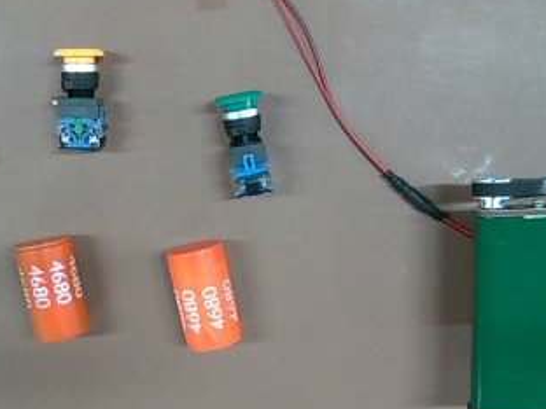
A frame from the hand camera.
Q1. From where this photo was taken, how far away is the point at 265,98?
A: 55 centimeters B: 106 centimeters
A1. A: 55 centimeters

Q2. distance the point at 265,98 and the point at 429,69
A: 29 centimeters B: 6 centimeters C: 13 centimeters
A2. C: 13 centimeters

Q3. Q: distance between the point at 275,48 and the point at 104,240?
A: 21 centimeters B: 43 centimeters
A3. A: 21 centimeters

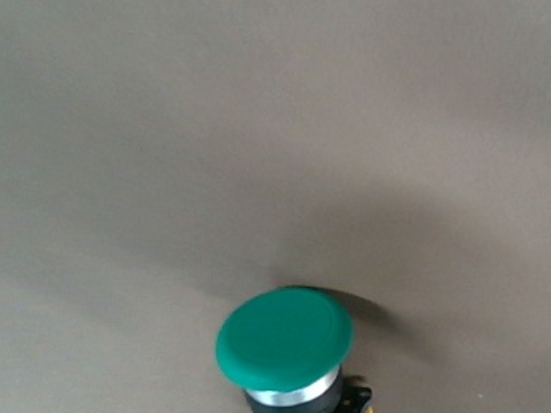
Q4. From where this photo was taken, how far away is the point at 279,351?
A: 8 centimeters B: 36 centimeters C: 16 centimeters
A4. C: 16 centimeters

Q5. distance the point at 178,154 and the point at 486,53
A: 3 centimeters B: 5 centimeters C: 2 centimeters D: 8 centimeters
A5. D: 8 centimeters

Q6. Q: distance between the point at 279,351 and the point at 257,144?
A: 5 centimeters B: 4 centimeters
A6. A: 5 centimeters

